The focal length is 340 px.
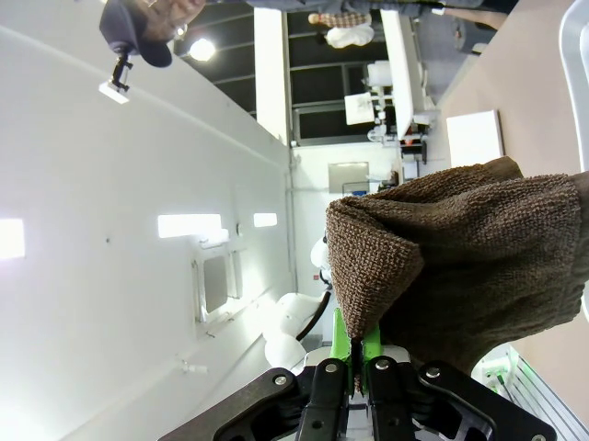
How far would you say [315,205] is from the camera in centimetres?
610.2

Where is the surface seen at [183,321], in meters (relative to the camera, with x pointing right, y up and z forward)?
(-0.878, -0.752, 2.624)

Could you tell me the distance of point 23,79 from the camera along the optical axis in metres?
1.154

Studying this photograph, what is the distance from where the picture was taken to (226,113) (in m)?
3.652

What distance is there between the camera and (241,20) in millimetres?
5754

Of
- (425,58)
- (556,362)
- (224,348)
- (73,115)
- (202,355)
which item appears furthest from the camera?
(425,58)

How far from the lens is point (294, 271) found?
6.196 meters

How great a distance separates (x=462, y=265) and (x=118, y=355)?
219.7cm

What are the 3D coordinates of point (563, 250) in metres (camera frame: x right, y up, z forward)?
(0.115, -0.008, 0.107)

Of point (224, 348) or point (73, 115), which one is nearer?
point (73, 115)

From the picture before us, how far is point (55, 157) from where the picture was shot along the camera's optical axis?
1.445m

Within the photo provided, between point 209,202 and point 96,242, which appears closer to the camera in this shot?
point 96,242

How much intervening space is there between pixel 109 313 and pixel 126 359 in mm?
345

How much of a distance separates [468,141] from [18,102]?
5.952 ft

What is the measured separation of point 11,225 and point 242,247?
2.852 m

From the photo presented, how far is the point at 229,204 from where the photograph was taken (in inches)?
144.06

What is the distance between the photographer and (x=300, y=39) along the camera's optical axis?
5970 millimetres

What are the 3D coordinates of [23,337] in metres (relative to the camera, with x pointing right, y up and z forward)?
(-1.262, -0.509, 1.173)

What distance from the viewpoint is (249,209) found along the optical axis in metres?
4.212

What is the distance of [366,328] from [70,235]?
1885 mm

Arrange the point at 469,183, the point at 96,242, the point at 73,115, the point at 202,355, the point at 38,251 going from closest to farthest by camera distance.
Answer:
the point at 469,183, the point at 38,251, the point at 73,115, the point at 96,242, the point at 202,355

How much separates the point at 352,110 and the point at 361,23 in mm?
1365

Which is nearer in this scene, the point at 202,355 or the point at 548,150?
the point at 548,150
